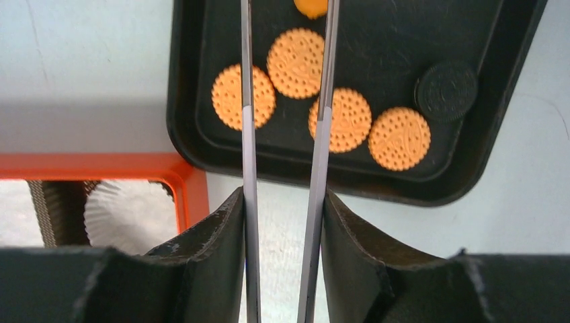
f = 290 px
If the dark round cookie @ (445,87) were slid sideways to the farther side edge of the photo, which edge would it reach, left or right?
left
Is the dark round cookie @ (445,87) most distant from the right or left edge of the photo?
left
